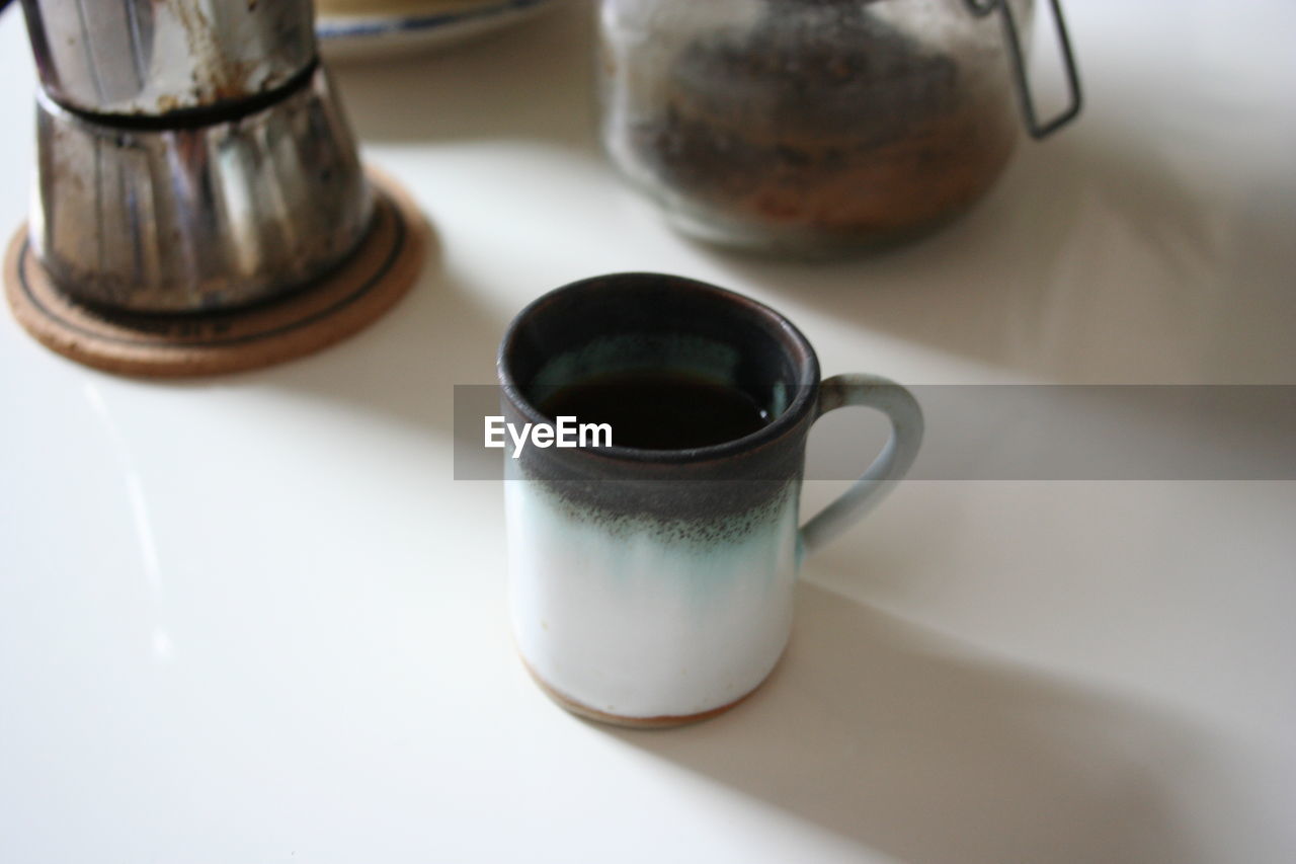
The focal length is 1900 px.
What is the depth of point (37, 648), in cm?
43.3
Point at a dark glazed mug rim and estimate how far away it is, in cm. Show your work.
Position in the image: (716, 292)
Edges: (500, 344), (817, 386)
Size in the image = sqrt((817 - 500)^2 + (386 - 344)^2) = 320 px
Real size ≈ 6.6 cm
Distance = focal length * real size / size in the image = 1900 * 6.6 / 320 = 39.2 cm
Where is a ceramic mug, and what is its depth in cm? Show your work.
Position in the image: (669, 519)
Edges: (626, 721), (712, 286)
Size in the image = sqrt((712 - 626)^2 + (721 - 286)^2) = 443 px
Real size ≈ 9.4 cm
Distance = focal length * real size / size in the image = 1900 * 9.4 / 443 = 40.3 cm
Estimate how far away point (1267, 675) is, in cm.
43.6
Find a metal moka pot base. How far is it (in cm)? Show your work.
Position in the image: (198, 202)
Edges: (30, 222), (365, 180)
Size in the image = sqrt((365 - 30)^2 + (222 - 180)^2) = 338 px
Real size ≈ 9.0 cm
Distance = focal length * real size / size in the image = 1900 * 9.0 / 338 = 50.6 cm
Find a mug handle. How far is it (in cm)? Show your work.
Position in the image: (884, 461)
Edges: (804, 555), (891, 380)
Size in the image = sqrt((891 - 804)^2 + (555 - 380)^2) = 195 px
Real size ≈ 4.4 cm
Distance = focal length * real size / size in the image = 1900 * 4.4 / 195 = 42.9 cm
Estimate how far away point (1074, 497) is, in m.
0.48
